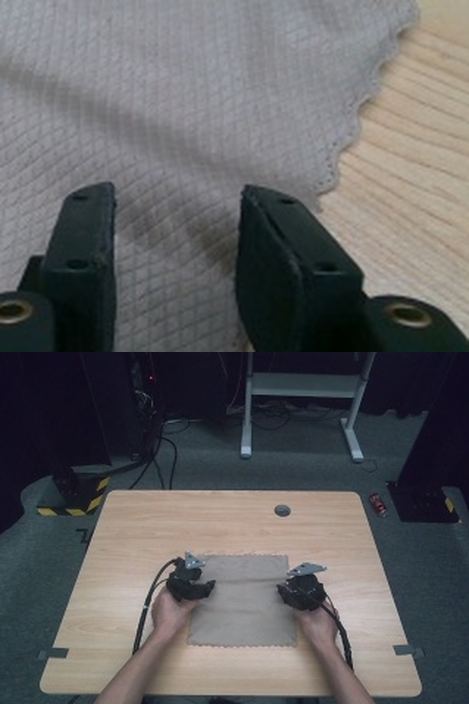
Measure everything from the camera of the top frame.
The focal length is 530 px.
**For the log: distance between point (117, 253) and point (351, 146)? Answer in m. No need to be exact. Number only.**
0.06

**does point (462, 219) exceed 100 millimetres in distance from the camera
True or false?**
True.

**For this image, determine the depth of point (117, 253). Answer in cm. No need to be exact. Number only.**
11

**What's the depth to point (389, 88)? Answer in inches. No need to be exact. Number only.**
6

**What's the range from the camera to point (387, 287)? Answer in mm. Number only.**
118

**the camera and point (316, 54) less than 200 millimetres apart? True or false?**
True.

